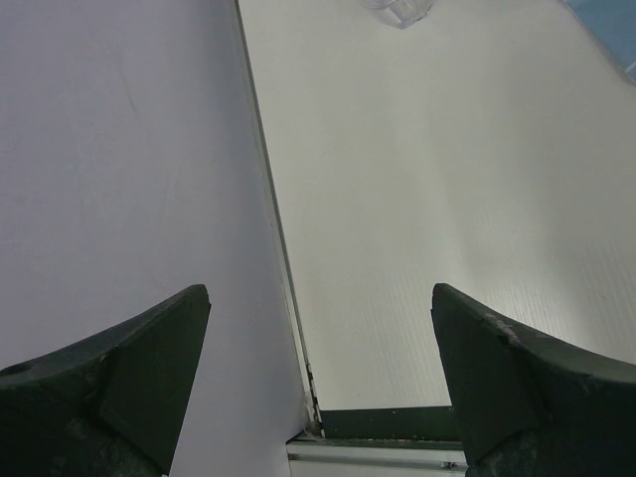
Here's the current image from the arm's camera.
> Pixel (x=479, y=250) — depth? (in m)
Looks like 0.352 m.
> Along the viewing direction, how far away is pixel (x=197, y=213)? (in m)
About 0.449 m.
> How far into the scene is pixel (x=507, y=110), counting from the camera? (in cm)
Approximately 34.0 cm.
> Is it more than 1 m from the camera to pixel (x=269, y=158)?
Nope.
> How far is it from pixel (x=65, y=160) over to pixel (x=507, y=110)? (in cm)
That's roughly 39.7 cm.
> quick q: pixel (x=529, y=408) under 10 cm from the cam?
Yep.
